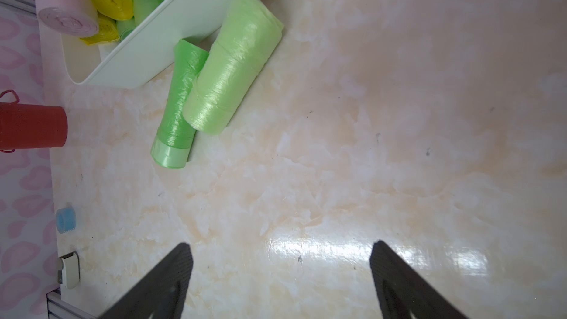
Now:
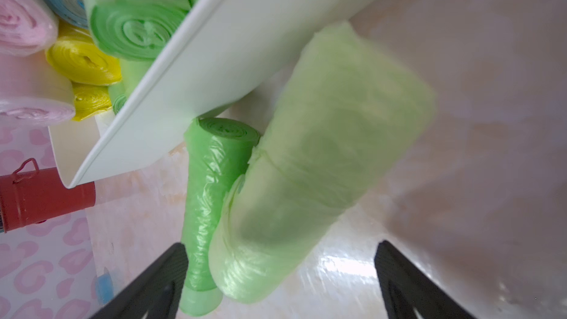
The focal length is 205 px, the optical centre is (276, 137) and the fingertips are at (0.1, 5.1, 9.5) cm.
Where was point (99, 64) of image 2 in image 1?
[118, 4]
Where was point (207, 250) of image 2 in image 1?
[182, 112]
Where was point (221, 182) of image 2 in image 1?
[193, 73]
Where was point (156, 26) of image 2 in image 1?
out of view
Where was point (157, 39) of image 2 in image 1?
out of view
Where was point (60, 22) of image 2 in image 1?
out of view
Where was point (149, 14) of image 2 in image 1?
out of view
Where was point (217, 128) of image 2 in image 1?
[193, 44]
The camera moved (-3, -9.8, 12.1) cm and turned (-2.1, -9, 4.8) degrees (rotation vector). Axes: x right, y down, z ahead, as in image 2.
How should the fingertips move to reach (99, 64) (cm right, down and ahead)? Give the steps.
Same point in image 1: (118, 4)
Lens distortion: small
Corrected for the turn = (118, 4) rotated by (2.1, 9, -4.8) degrees = (152, 19)
Shift in x = 152 − 99 = 53 px
Pixels from centre = 152 − 276 = -124 px
Depth = (focal length × move right − pixels from centre × move ahead) ÷ shift = (205 × (-3) − (-124) × 12.1) ÷ 53 = (-615 − (-1500.4)) ÷ 53 = 885.4 ÷ 53 = 16.7 cm
Right of the camera ≈ -14.5 cm
Down from the camera ≈ -5.5 cm
Offset = (right, down, depth) − fingertips = (-14.5, -5.5, 16.7) − (0.1, 5.1, 9.5) = (-14.6, -10.6, 7.2) cm
Would closing now pinch that exact spot? no
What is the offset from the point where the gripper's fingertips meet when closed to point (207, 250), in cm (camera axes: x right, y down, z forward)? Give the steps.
Same point in image 1: (182, 112)
Lens distortion: small, but non-square pixels can throw off triangulation
Estimated depth ≈ 14.2 cm
Right of the camera ≈ -4.8 cm
Down from the camera ≈ 7.3 cm
Offset = (right, down, depth) − fingertips = (-4.8, 7.3, 14.2) − (0.1, 5.1, 9.5) = (-4.9, 2.2, 4.7) cm
Would closing now pinch that exact spot? no
